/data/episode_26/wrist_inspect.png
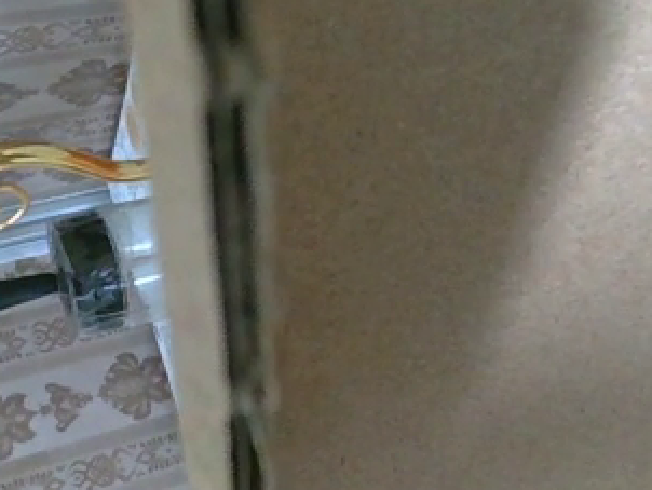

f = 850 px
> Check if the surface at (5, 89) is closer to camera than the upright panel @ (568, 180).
No.
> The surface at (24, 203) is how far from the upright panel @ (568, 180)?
285 millimetres.
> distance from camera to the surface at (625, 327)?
107 millimetres.
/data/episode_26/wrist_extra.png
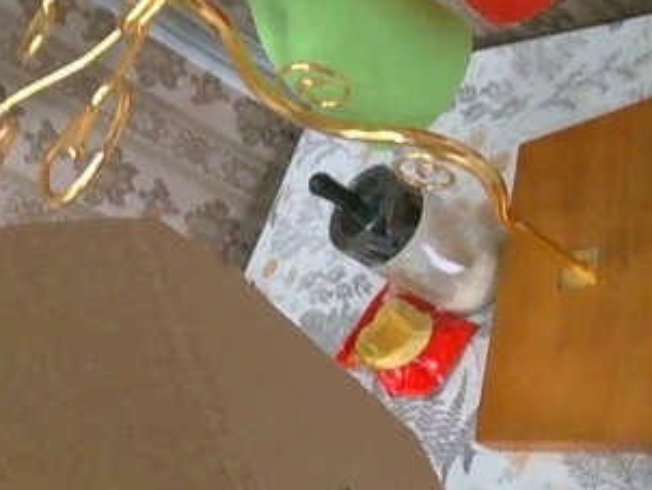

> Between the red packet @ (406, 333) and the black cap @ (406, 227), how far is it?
90 millimetres.
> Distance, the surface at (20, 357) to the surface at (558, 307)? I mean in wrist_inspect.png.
767 millimetres.
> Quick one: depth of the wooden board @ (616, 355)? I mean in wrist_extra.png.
470 millimetres.
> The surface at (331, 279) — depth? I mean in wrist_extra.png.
745 millimetres.
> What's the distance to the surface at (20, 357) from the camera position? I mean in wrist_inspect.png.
791 millimetres.
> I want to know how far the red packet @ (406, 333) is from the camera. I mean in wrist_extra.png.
588 millimetres.
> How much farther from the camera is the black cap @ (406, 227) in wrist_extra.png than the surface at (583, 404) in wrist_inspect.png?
419 millimetres.
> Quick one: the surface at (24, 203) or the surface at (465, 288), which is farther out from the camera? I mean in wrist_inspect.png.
The surface at (24, 203).
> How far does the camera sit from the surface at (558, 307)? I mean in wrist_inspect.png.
104 millimetres.
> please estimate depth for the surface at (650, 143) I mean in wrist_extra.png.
516 millimetres.
